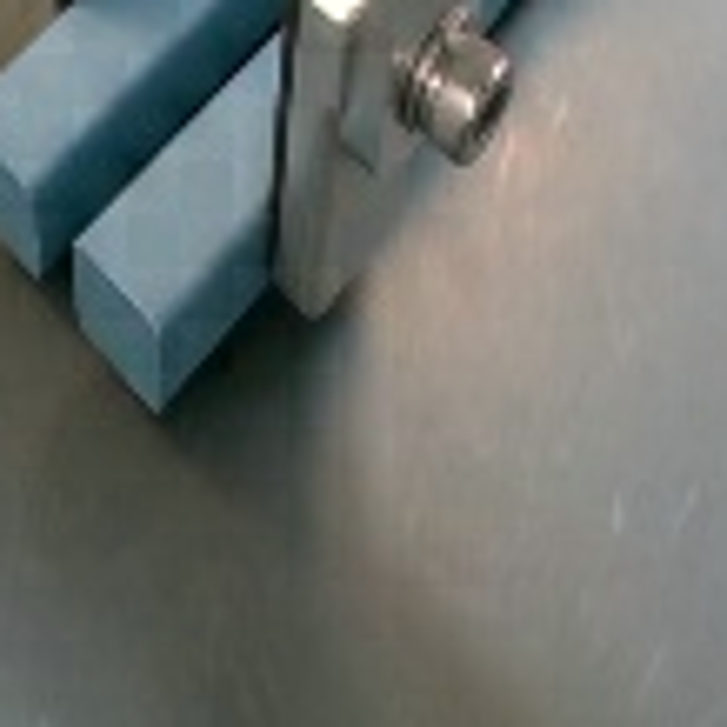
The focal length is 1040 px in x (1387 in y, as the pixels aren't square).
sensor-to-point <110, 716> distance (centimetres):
12
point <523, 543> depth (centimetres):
14
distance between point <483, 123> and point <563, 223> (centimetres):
4
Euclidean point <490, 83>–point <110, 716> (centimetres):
7
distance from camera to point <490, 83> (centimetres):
12
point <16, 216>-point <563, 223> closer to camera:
point <16, 216>
